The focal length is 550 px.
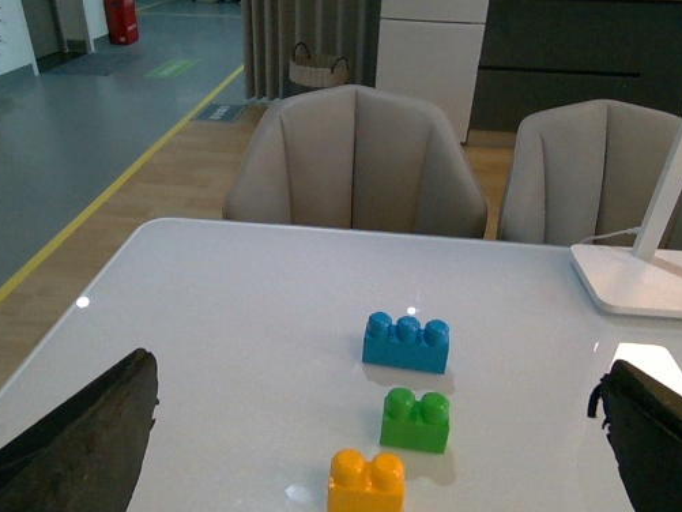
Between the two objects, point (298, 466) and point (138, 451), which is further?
point (298, 466)

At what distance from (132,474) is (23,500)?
0.027m

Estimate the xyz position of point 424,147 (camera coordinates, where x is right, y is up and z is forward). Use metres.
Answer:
(0.148, 0.193, 0.974)

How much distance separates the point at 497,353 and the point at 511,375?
3.9 centimetres

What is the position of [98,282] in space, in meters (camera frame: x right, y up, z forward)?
(-0.343, -0.038, 0.758)

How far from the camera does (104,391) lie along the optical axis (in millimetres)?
83

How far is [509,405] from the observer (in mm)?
583

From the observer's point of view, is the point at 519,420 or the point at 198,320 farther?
the point at 198,320

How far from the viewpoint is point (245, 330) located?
678 millimetres

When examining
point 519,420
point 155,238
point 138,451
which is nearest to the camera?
point 138,451

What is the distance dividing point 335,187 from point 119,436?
0.941 metres

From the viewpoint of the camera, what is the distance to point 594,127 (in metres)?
1.002

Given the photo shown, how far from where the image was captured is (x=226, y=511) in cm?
45.9

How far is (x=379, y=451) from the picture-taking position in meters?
0.521

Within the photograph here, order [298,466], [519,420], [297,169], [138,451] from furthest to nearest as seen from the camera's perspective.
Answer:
[297,169], [519,420], [298,466], [138,451]

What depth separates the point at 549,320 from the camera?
28.58 inches

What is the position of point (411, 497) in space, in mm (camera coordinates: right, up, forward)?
(63, -214, 480)

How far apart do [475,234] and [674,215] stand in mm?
373

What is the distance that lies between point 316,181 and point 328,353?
0.443 meters

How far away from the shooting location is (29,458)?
0.069 metres

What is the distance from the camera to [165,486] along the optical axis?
18.77 inches

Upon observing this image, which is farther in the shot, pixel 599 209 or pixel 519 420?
pixel 599 209

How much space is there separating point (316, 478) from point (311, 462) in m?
0.019
